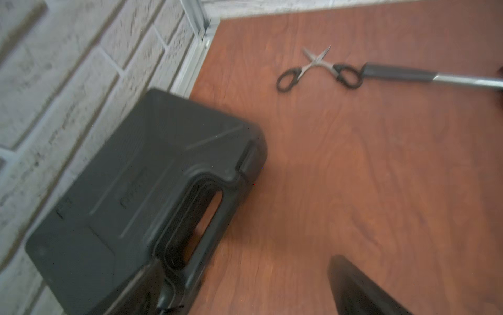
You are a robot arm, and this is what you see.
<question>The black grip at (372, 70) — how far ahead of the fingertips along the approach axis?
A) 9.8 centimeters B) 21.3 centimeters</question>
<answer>B)</answer>
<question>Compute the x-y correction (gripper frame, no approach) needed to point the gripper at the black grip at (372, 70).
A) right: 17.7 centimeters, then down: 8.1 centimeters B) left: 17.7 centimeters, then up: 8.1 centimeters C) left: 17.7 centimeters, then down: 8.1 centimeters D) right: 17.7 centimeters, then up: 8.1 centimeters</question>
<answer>D)</answer>
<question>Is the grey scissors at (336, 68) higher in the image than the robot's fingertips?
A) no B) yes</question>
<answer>B)</answer>
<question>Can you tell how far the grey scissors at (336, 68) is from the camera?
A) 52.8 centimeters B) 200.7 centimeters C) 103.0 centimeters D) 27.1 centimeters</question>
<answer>D)</answer>
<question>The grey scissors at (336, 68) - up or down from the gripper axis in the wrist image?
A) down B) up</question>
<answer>B)</answer>
